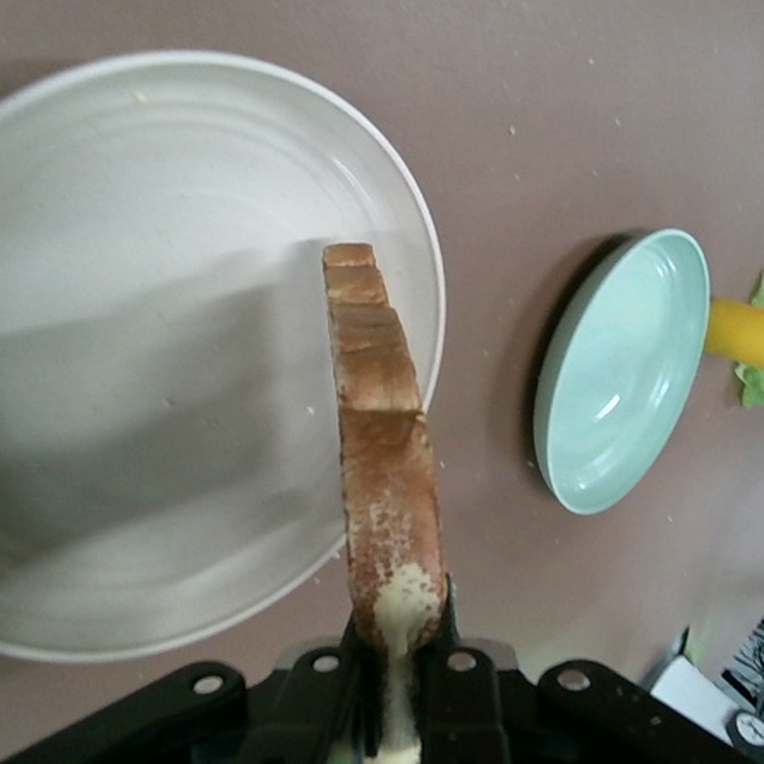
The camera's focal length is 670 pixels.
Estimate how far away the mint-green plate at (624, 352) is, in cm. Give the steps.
Physical span ≈ 19.5 cm
Edge pixels: (568, 508), (669, 230)
Span in pixels = √((669 − 568)² + (508 − 230)²) = 296 px
Distance = focal length × physical span / span in pixels = 670 × 19.5 / 296 = 44.1 cm
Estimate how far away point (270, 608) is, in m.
0.304
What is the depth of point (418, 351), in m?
0.287
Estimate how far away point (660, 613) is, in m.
0.773
